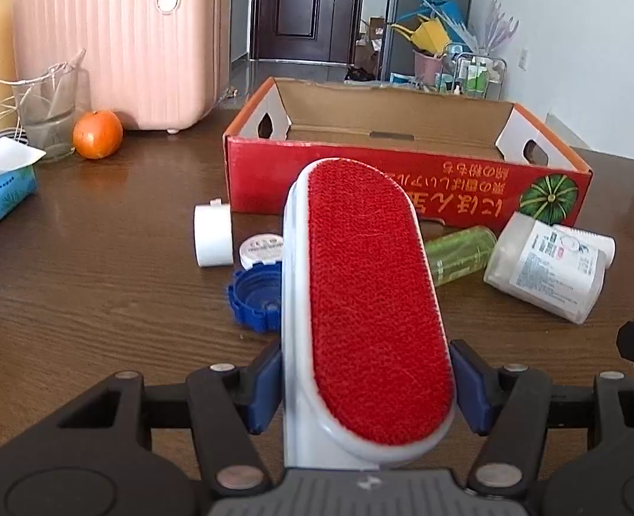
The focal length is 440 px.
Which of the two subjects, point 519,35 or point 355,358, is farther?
point 519,35

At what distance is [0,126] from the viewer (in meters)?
0.529

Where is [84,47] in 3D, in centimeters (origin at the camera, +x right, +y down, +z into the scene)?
(-30.9, -26.2, 46.7)

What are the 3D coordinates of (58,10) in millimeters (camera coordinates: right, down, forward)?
(-346, -307, 434)

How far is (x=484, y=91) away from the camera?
1.778m

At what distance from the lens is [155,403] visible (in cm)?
9.5

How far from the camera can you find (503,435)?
71 millimetres

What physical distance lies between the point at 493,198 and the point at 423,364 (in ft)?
0.910

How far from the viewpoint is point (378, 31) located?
3440 millimetres

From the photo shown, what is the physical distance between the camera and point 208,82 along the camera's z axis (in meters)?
0.520

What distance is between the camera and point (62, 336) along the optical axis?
0.259 metres

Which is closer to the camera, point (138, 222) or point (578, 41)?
point (138, 222)

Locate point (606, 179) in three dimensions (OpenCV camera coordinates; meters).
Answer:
(0.406, -0.110, 0.521)

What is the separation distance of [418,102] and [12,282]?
0.500 metres

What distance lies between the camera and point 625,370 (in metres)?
0.242

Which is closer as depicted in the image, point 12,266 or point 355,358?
point 355,358

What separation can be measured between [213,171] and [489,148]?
36.4 cm

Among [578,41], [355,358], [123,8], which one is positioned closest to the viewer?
[355,358]

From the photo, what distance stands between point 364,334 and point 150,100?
1.627 feet

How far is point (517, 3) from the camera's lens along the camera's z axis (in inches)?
66.20

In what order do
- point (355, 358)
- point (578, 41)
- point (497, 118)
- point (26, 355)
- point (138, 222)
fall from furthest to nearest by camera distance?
point (578, 41)
point (497, 118)
point (138, 222)
point (26, 355)
point (355, 358)

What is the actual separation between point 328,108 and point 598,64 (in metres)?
1.038

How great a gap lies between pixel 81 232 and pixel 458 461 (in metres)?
0.347
